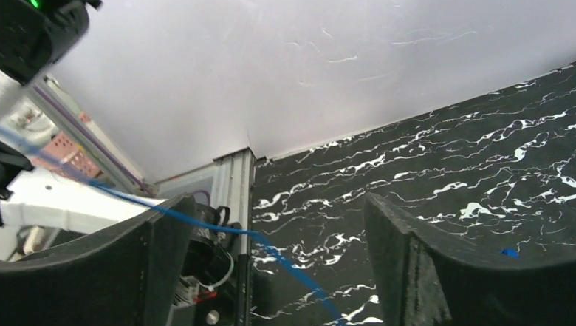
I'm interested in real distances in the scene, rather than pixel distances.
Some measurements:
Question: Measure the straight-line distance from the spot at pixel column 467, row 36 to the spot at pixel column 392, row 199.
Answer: 367 millimeters

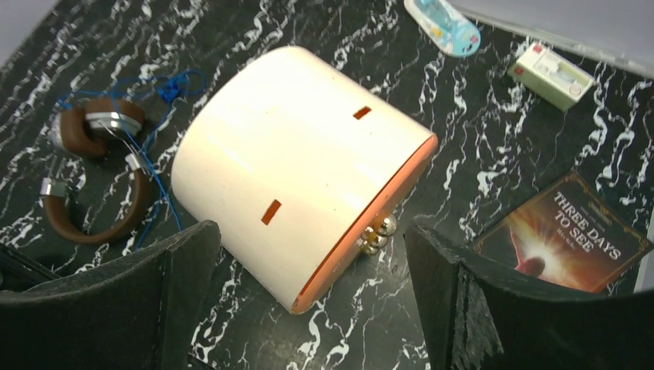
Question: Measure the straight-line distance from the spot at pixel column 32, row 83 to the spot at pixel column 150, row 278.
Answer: 732 millimeters

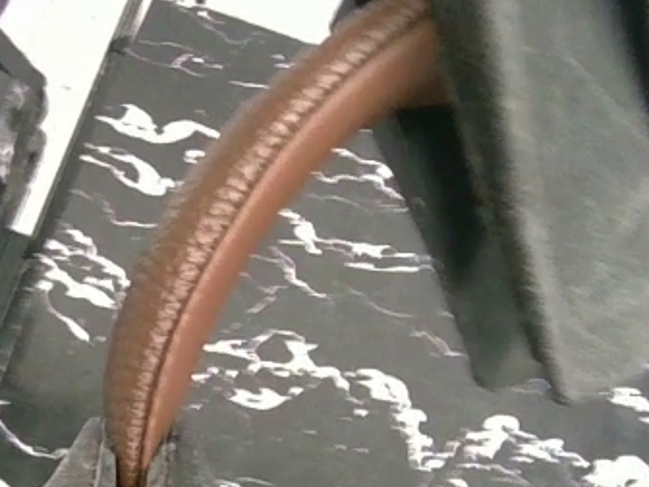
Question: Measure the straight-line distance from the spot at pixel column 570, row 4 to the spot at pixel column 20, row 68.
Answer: 292 millimeters

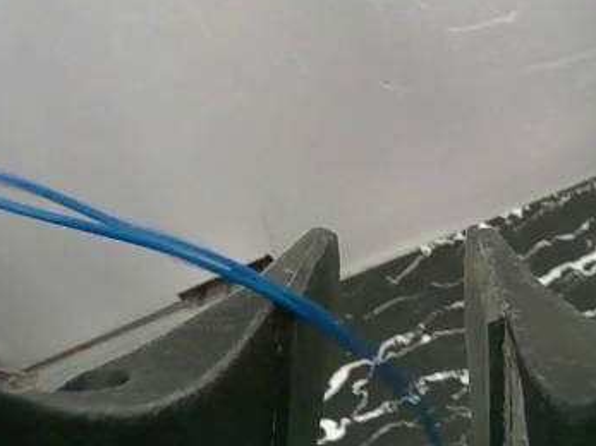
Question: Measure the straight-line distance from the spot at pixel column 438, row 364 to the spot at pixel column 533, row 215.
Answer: 161 millimeters

